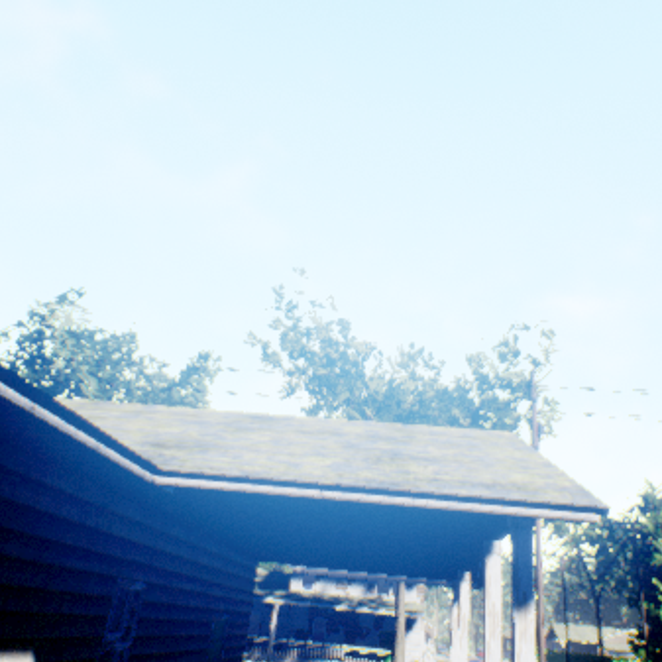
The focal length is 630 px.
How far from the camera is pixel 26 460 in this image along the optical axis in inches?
255

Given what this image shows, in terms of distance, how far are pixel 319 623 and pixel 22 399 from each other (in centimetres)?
4950

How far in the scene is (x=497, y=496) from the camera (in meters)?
5.99

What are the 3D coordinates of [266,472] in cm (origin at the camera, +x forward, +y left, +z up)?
(653, 63, -143)

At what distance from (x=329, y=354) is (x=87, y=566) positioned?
1139 inches

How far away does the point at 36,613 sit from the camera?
691cm

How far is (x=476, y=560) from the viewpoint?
1120 cm

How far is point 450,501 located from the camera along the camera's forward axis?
605cm

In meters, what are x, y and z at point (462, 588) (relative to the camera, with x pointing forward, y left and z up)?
(13.08, -2.72, -5.24)

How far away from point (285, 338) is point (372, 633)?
24238 mm

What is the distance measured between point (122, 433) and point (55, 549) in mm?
1902

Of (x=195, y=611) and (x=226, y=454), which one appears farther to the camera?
(x=195, y=611)

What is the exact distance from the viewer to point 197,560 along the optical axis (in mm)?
11747

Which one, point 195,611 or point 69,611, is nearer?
point 69,611

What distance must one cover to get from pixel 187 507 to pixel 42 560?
222 centimetres

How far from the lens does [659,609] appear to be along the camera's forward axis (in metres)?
57.3

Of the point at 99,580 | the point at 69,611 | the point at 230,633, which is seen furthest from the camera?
the point at 230,633

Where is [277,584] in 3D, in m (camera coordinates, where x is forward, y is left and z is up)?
(51.74, 4.02, -20.08)

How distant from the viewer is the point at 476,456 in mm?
8491

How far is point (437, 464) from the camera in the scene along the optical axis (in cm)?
764

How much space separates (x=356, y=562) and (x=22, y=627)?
332 inches

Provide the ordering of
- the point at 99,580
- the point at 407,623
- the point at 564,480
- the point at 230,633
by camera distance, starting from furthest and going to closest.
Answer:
the point at 407,623
the point at 230,633
the point at 99,580
the point at 564,480

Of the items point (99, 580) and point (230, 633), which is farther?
point (230, 633)
